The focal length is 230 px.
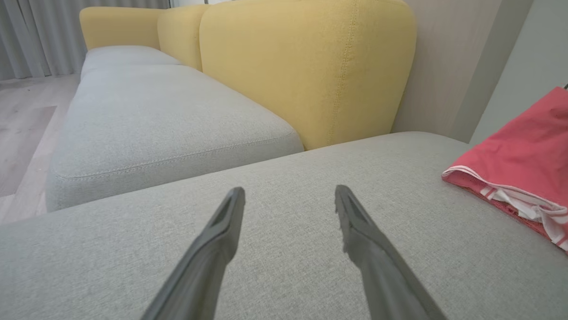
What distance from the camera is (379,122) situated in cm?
70.1

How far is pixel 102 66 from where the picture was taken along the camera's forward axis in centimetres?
117.6

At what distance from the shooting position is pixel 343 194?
0.309ft

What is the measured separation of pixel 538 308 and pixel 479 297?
0.059 m

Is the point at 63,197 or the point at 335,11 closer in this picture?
the point at 63,197

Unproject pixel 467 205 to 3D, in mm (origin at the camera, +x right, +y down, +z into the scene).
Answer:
(251, 62, 301)

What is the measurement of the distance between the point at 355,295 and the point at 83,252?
251 mm

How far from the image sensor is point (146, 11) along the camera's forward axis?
2211mm

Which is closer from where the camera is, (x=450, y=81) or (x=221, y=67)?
(x=450, y=81)

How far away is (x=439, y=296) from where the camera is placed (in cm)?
18.4

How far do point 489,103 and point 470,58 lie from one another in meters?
0.276

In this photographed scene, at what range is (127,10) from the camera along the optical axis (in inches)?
84.77

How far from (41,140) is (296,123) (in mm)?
1436

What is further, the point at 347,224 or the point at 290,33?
the point at 290,33

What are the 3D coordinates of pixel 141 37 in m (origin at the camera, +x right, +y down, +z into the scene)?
(-1.351, -1.168, 2.232)

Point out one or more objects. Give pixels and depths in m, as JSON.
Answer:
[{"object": "yellow backrest", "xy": [307, 64], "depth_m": 0.631}]

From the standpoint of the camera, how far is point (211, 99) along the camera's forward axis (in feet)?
2.317

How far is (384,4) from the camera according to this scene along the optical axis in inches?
21.49
